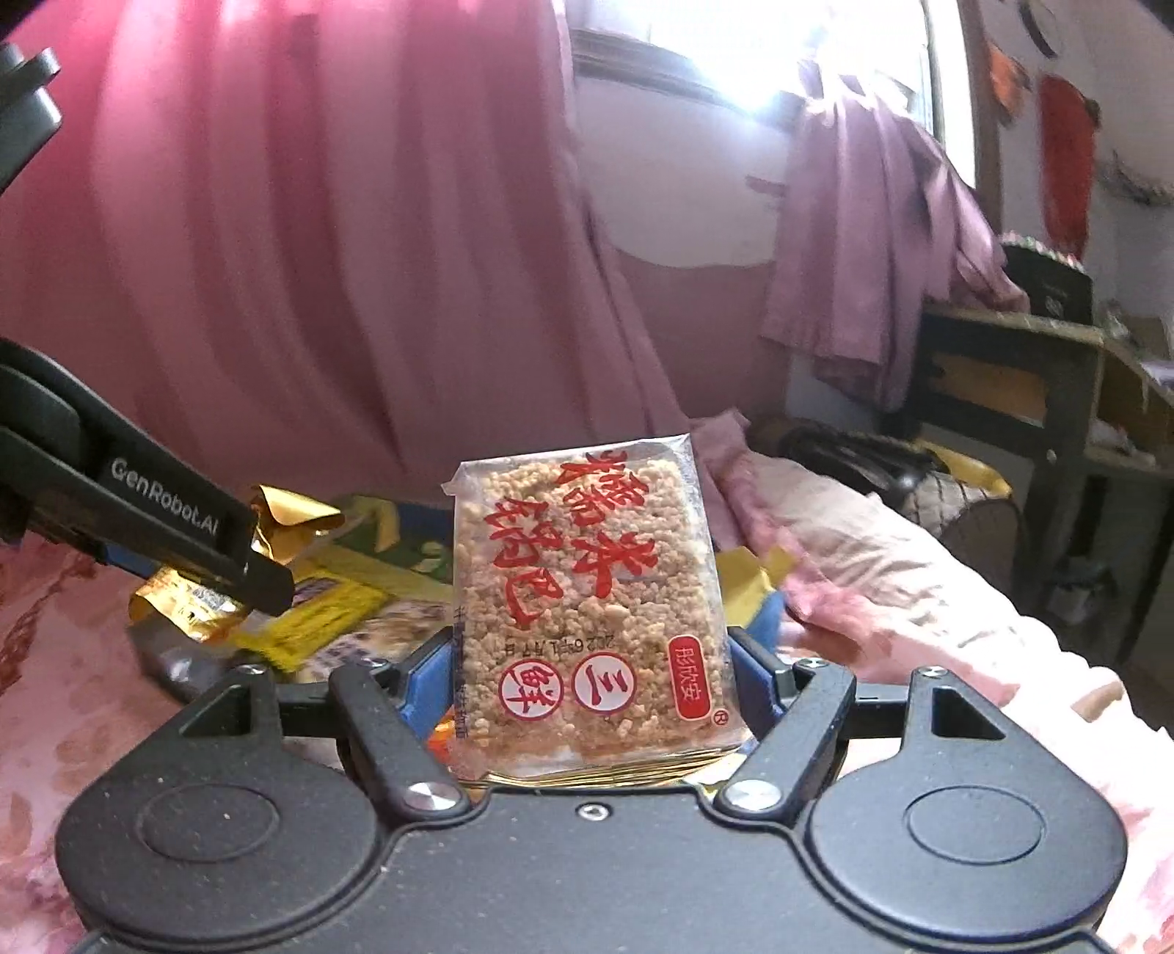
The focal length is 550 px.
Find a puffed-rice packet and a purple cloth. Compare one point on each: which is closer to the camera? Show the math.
Puffed-rice packet: pixel (593, 643), depth ≈ 12.6 cm
Purple cloth: pixel (882, 230), depth ≈ 62.1 cm
Depths: 12.6 < 62.1
Answer: puffed-rice packet
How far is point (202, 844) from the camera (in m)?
0.04
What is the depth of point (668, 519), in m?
0.15
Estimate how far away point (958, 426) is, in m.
0.68
